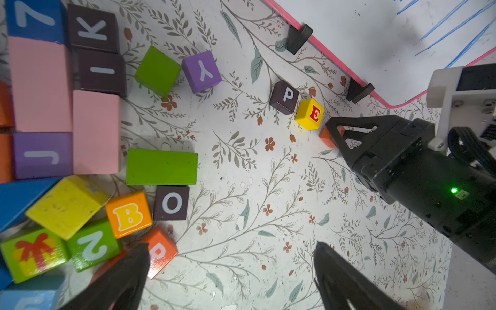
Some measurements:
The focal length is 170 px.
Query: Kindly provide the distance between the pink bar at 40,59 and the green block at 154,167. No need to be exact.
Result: 10 cm
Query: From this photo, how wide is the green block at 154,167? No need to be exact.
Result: 3 cm
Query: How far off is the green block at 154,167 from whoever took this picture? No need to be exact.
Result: 16 cm
